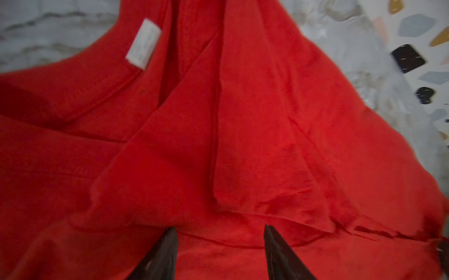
the red cloth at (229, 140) separation from fingertips: 59 millimeters
